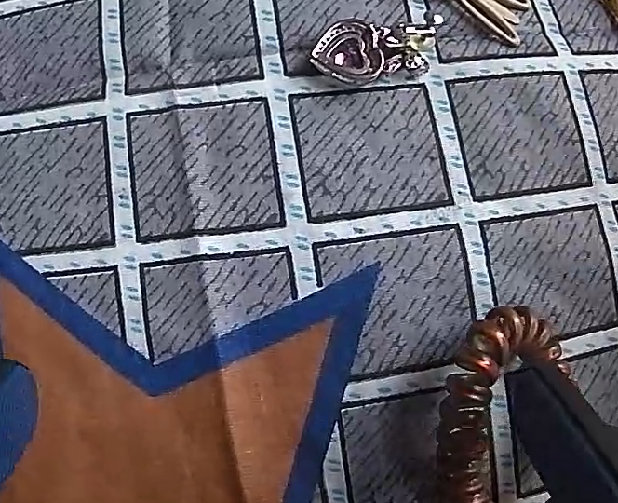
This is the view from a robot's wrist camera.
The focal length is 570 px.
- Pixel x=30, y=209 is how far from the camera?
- About 13.7 cm
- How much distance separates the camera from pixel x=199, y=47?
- About 14.6 cm
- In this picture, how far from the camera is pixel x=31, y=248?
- About 13.5 cm
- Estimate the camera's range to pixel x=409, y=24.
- About 14.8 cm
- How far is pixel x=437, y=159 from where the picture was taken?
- About 14.6 cm
